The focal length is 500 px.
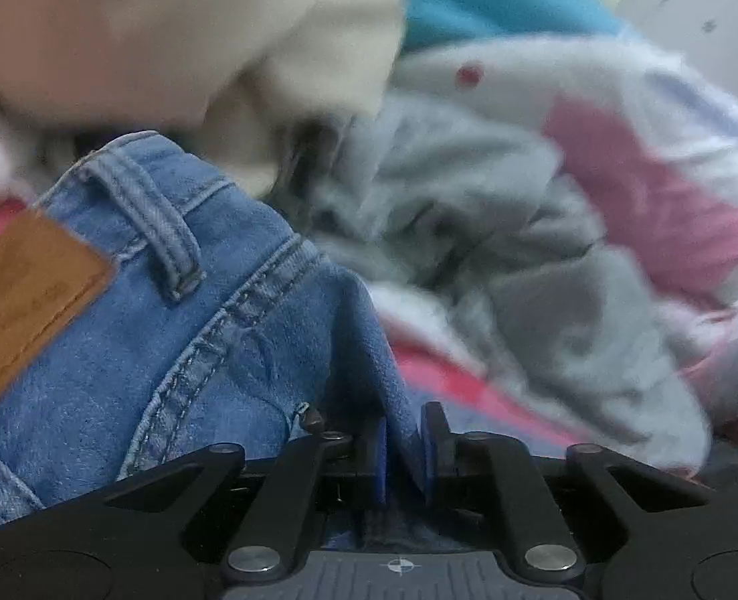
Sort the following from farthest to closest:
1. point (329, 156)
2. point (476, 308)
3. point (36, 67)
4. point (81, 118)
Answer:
point (476, 308) → point (329, 156) → point (81, 118) → point (36, 67)

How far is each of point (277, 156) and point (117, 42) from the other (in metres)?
0.122

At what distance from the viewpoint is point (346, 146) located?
296 millimetres

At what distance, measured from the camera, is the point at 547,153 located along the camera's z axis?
334 millimetres

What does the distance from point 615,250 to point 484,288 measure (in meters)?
0.099

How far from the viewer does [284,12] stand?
204mm

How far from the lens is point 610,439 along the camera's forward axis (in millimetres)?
309

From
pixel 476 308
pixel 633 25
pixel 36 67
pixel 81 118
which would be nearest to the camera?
pixel 36 67

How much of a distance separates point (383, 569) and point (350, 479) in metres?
0.036

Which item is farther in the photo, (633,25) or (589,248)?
(633,25)

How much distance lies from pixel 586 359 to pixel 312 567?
0.298 metres

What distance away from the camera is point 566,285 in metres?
0.310

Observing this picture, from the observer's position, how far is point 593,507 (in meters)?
0.076

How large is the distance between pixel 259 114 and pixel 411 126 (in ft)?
0.374

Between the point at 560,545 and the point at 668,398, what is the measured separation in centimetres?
35.3

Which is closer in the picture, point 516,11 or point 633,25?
point 516,11

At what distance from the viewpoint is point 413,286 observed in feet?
1.082

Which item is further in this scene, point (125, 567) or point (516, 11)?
point (516, 11)

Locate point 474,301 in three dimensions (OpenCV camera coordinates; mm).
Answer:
(72, 1, 339)

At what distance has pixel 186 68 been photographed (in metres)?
0.203

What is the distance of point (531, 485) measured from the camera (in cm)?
8.1

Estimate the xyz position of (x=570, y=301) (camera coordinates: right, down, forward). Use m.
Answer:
(0.132, 0.001, 0.312)

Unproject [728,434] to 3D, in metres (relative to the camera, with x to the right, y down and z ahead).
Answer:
(0.353, 0.136, 0.391)
